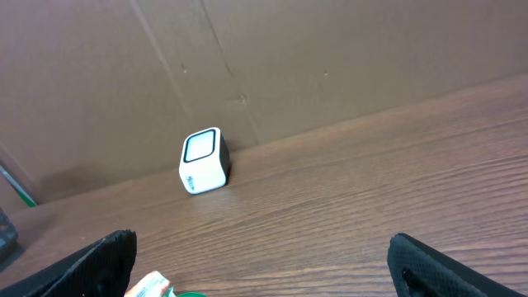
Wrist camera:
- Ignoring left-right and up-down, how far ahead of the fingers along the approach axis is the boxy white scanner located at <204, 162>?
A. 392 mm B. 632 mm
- A.
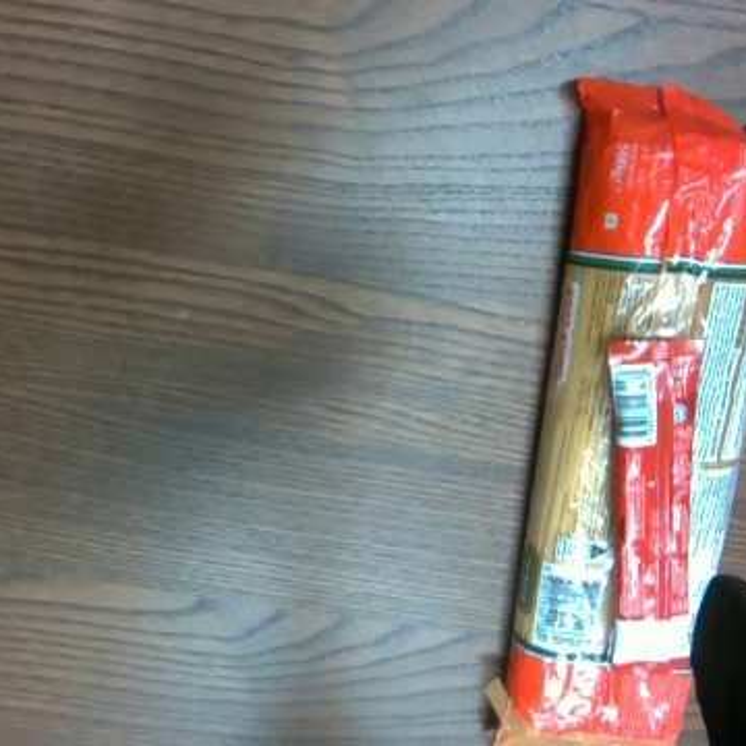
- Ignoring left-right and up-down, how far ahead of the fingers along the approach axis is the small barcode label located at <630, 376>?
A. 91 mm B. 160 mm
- B.
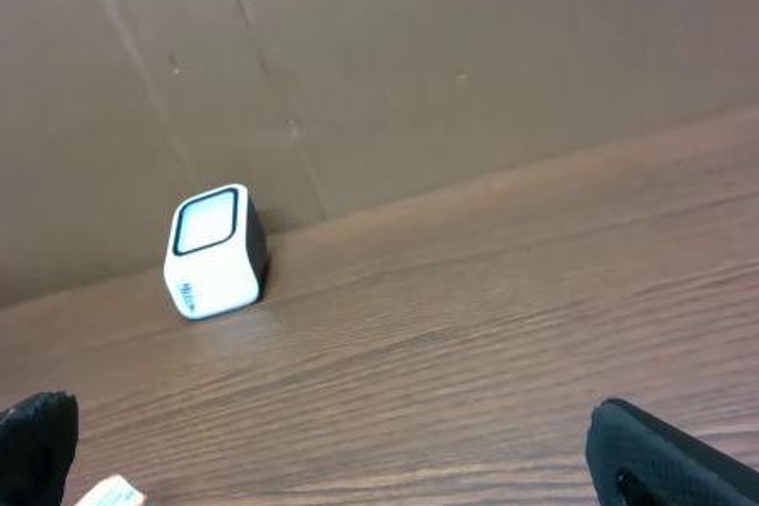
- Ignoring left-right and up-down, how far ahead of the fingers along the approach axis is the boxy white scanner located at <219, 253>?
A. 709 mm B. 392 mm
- B.
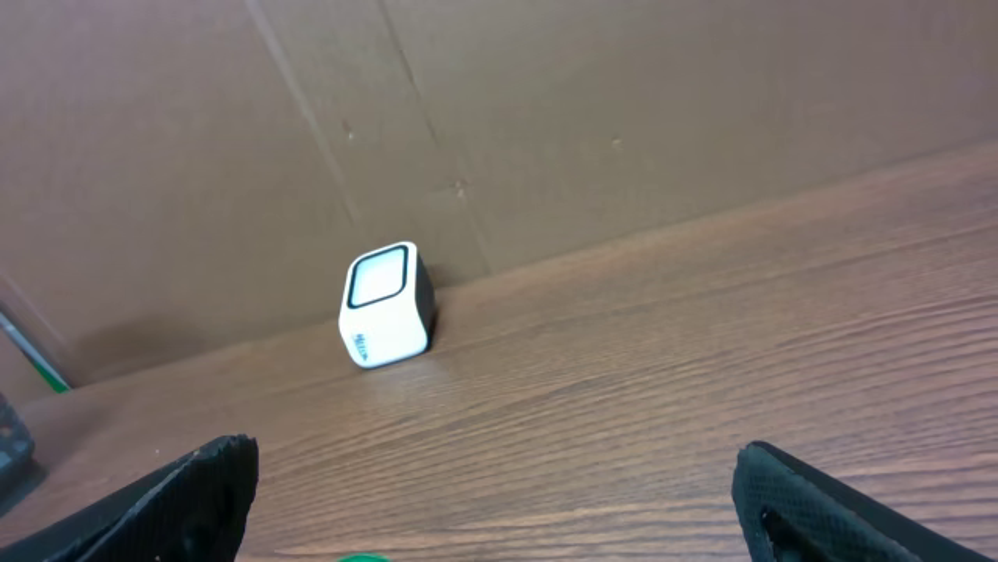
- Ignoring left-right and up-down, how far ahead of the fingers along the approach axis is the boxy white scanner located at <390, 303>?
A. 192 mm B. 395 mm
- B.
